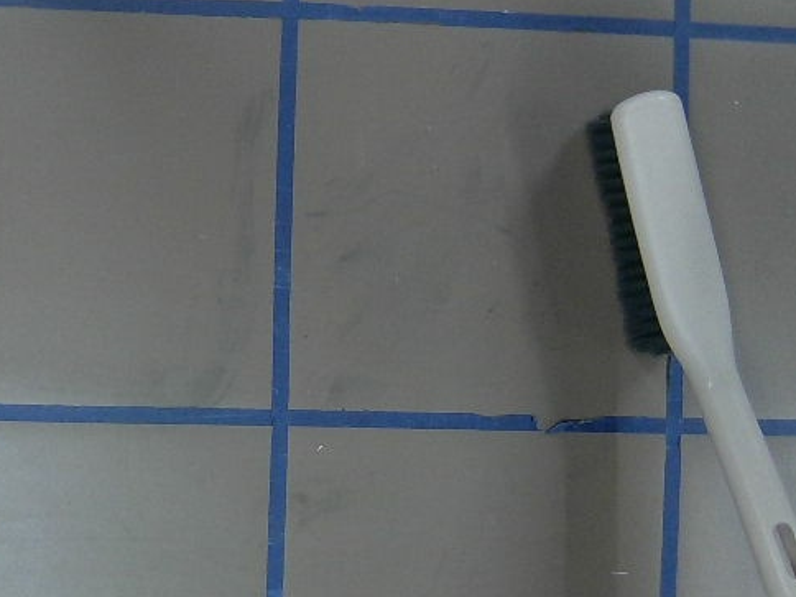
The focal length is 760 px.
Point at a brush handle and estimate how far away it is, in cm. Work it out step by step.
Pixel: (767, 518)
Endpoints: (732, 492), (779, 475)
Apparent span = √((779 − 732)² + (492 − 475)²) = 50 px
Real span ≈ 2.4 cm
Distance = focal length × real span ÷ apparent span = 760 × 2.4 ÷ 50 = 36.5 cm
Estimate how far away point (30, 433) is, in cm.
43.6
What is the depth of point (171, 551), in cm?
44.2
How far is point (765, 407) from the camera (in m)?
0.458
